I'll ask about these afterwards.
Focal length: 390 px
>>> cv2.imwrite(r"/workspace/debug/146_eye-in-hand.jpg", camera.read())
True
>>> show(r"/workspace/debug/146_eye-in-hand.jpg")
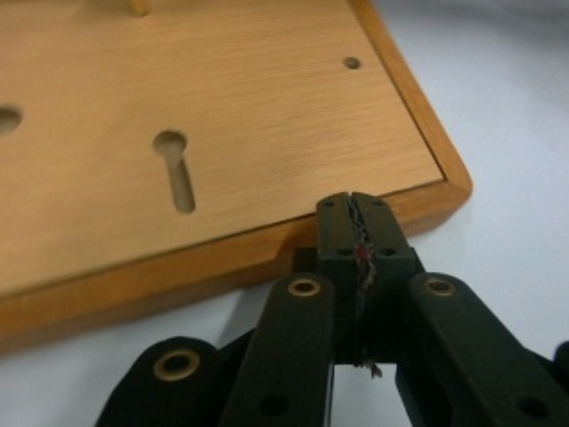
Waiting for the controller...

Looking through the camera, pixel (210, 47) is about 150 mm away.
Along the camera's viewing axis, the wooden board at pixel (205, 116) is 135 mm out.
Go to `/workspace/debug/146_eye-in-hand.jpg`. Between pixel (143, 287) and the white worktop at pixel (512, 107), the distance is 160 mm.
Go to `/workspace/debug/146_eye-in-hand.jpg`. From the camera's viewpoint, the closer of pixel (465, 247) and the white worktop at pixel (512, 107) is pixel (465, 247).
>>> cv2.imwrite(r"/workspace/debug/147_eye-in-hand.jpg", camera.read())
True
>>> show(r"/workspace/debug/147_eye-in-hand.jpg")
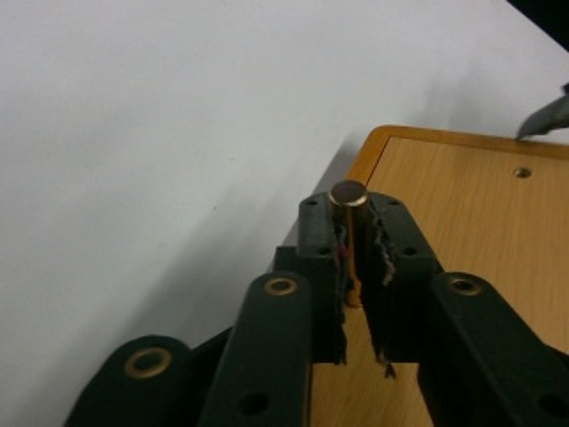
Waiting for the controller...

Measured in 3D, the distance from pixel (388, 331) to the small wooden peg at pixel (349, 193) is 33 mm.
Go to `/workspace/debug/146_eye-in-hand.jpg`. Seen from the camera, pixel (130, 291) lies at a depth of 107 mm.
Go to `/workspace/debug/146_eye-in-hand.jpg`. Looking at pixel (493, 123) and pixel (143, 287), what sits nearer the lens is pixel (143, 287).
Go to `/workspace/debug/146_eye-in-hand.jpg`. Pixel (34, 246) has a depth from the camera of 98 mm.
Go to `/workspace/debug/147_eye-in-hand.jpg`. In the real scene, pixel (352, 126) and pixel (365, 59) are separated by 55 mm, point to point.
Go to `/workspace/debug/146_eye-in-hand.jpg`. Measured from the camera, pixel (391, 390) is 108 mm away.
